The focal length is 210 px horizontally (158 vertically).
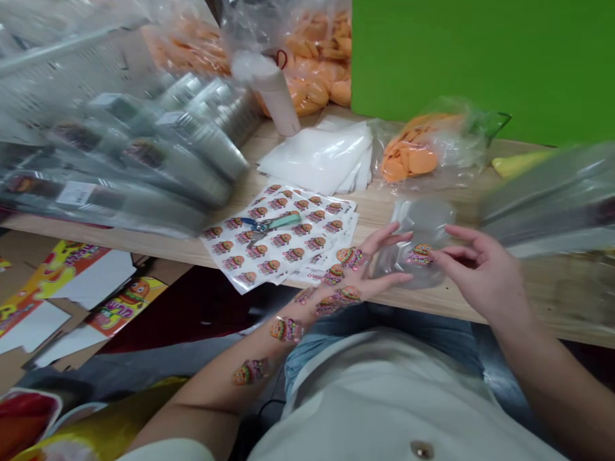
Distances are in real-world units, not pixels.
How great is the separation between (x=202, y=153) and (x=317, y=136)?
258 mm

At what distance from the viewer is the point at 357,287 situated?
0.771 feet

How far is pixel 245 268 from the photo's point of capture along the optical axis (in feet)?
1.34

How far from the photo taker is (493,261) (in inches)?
6.97

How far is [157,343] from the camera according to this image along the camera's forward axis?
2.666 feet

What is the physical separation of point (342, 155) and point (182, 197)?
1.056ft

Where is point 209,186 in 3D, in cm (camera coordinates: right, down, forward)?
(-17.4, -10.9, 44.1)

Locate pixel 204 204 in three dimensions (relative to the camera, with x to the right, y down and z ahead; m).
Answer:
(-0.186, -0.064, 0.447)

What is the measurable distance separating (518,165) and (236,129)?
2.009 ft

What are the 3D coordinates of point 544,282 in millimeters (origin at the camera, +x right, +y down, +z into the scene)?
(426, 125, 308)

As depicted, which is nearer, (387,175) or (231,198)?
(387,175)

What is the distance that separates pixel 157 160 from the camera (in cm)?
35.9

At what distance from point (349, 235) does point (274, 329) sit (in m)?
0.23

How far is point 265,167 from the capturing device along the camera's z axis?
510 mm

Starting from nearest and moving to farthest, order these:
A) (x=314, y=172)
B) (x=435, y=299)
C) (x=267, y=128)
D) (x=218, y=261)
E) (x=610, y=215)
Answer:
(x=610, y=215) → (x=435, y=299) → (x=218, y=261) → (x=314, y=172) → (x=267, y=128)

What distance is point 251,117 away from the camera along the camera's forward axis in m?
0.55

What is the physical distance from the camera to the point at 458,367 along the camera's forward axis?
31.8 centimetres

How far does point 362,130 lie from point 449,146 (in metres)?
0.22

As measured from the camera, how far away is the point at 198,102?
48.3 cm

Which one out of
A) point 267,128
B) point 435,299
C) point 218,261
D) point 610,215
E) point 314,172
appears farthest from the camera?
point 267,128

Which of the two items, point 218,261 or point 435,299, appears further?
point 218,261

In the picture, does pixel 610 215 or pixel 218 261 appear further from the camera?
pixel 218 261

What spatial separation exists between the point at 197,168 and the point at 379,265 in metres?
0.37
